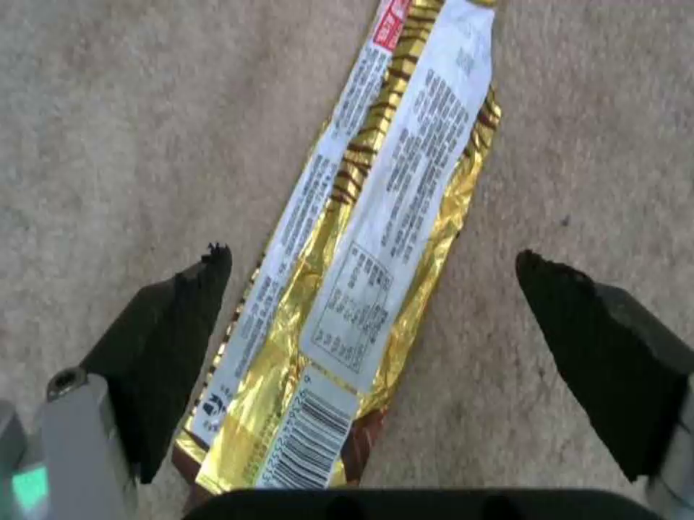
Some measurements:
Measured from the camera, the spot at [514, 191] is 16.4 centimeters away.
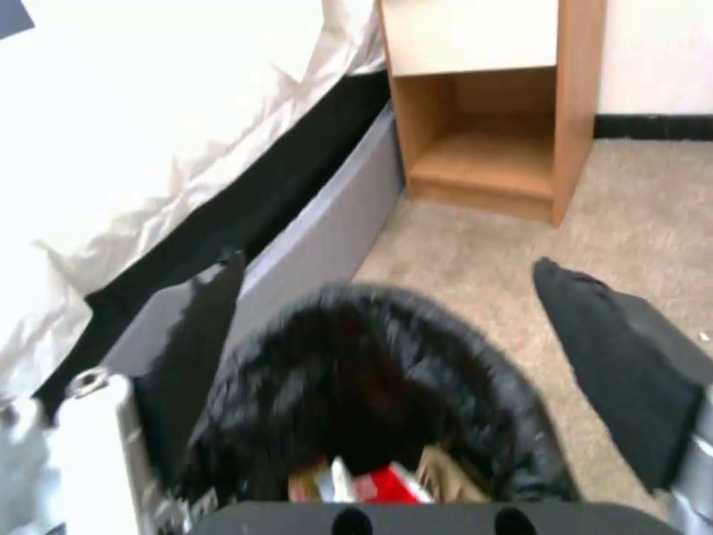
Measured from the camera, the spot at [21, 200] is 42.3 centimeters away.
